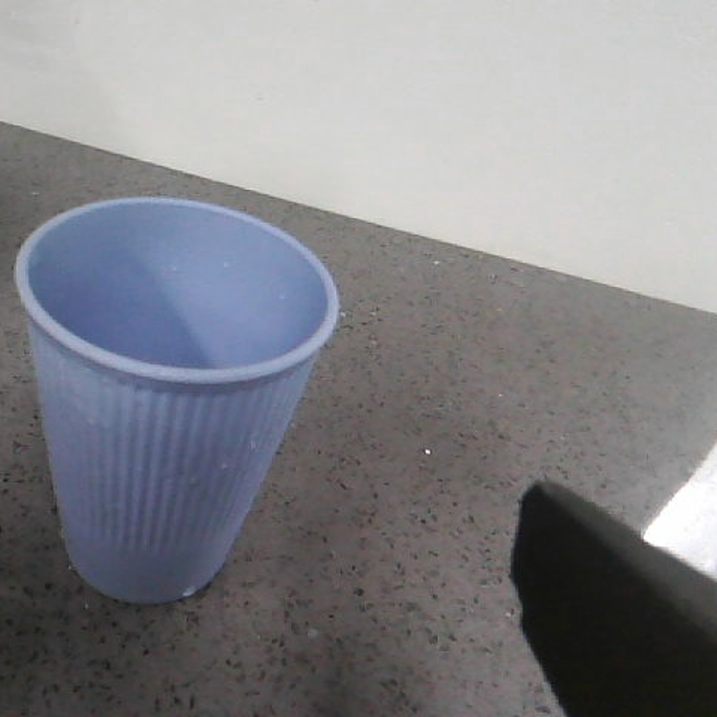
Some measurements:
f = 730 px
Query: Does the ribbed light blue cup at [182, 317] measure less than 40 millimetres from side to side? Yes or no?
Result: no
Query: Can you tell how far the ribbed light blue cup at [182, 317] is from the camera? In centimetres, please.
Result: I'd say 23.8 centimetres.
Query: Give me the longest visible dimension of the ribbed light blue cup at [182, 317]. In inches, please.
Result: It's about 4.5 inches long.
